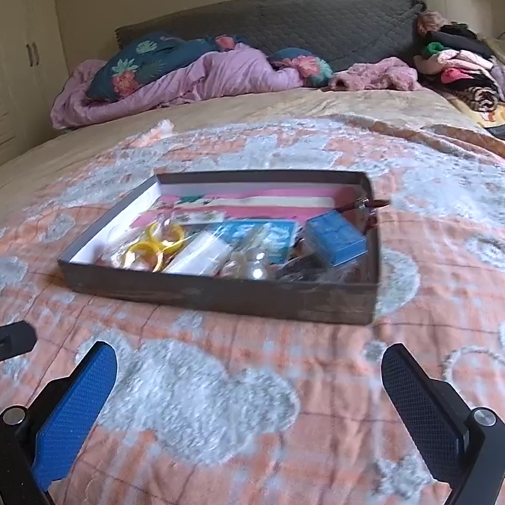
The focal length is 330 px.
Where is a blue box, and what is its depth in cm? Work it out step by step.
Location: (330, 235)
Opposite edges: (312, 217), (353, 259)
Size in pixels = √((353 − 312)² + (259 − 217)²) = 59 px
True size ≈ 4.5 cm
Depth = focal length × true size / size in pixels = 330 × 4.5 / 59 = 25.2 cm
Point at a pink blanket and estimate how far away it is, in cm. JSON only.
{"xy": [241, 71], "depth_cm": 138.7}
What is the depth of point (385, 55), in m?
1.601
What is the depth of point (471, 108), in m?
1.164
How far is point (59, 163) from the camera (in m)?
0.874
